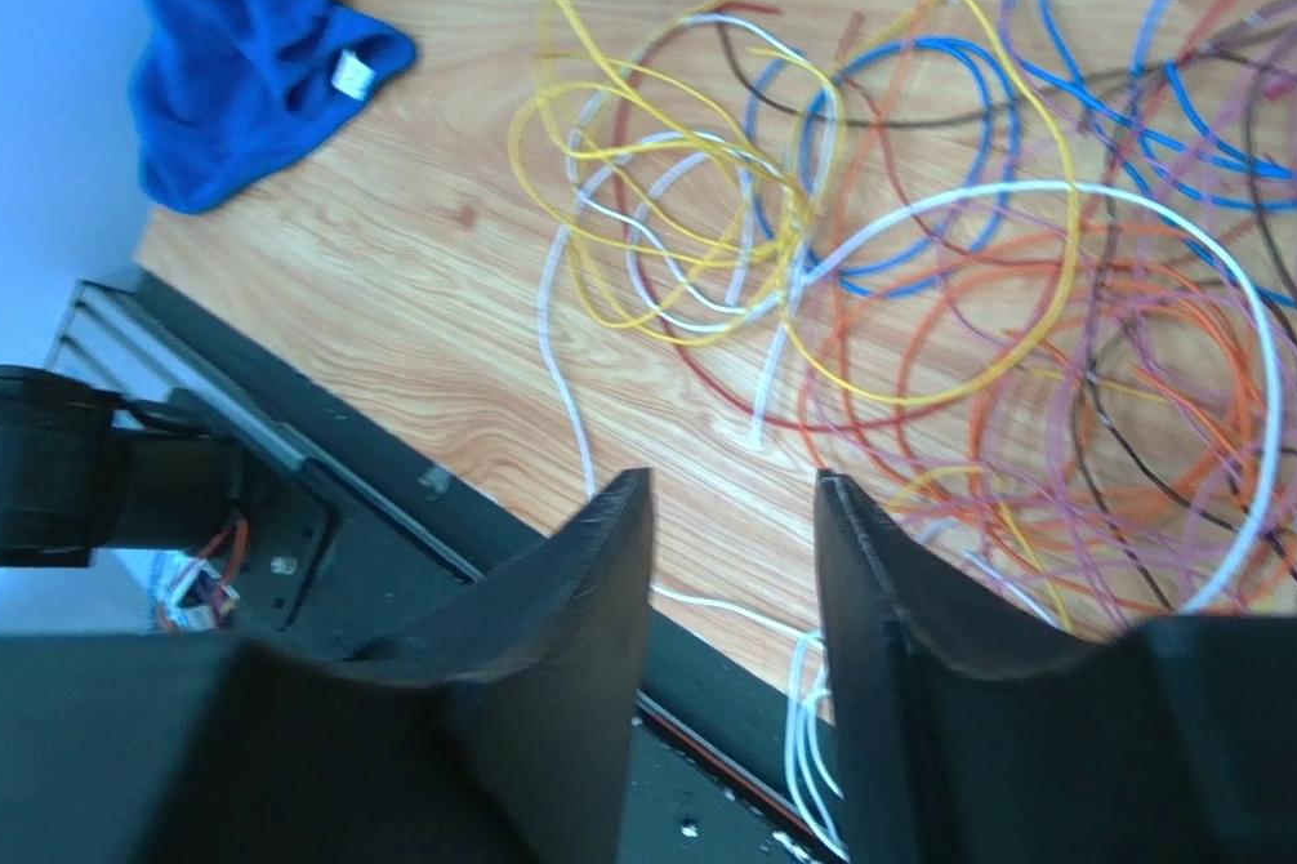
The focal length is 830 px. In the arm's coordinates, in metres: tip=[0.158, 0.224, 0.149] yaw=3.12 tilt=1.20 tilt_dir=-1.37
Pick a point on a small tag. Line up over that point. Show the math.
Small tag: pixel (352, 75)
Going straight down, the gripper lands at: (956, 544)
Offset right in the picture ≈ -0.320 m
Offset up in the picture ≈ 0.280 m
Picture right, in the arm's axes = (cos(yaw), sin(yaw)) = (cos(3.12), sin(3.12)) = (-1.000, 0.022)
Picture up, in the arm's axes = (-sin(yaw), cos(yaw)) = (-0.022, -1.000)
Move = offset right × picture right + offset up × picture up = -0.320 × (-1.000, 0.022) + 0.280 × (-0.022, -1.000) = (0.314, -0.287) m
Target = tip + move = (0.158, 0.224) + (0.314, -0.287) = (0.472, -0.063) m
Distance to move = √(0.314² + (-0.287)²) = 0.425 m
Lined up to begin with (within 0.02 m)? 0.425 ≥ 0.02, so no
